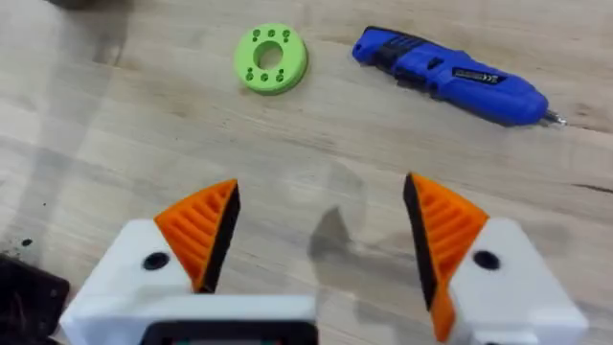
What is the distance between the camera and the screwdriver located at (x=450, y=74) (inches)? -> Around 14.1 in.
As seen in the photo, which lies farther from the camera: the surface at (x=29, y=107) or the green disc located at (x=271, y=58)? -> The surface at (x=29, y=107), by depth.
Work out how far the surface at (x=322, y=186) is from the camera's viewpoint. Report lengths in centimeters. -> The depth is 40.7 cm.
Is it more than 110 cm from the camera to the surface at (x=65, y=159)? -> No.
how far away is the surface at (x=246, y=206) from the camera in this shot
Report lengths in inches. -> Its depth is about 16.6 in.
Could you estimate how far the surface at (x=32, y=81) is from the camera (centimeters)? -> That's 52.1 cm.
